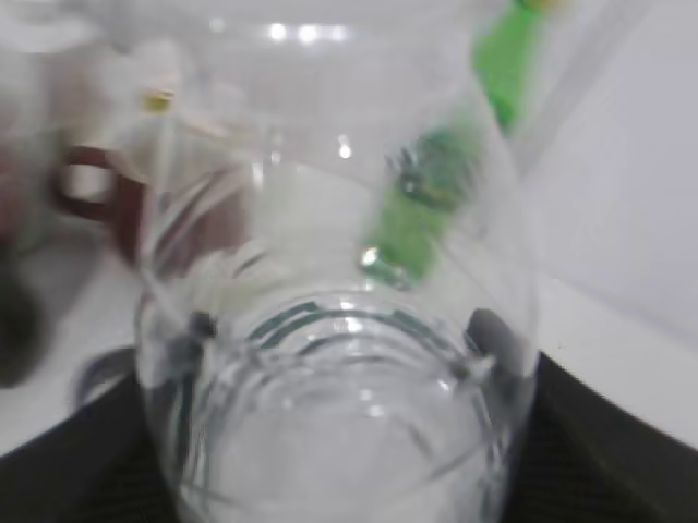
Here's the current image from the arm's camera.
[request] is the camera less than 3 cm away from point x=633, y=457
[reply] No
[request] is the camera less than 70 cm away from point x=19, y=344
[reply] Yes
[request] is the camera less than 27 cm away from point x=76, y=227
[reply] No
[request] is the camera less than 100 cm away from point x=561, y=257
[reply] Yes
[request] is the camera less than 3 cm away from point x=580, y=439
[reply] No
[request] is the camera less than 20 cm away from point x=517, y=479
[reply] Yes
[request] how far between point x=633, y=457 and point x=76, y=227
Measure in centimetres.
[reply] Looks like 38 cm.
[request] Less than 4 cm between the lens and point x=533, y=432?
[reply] No
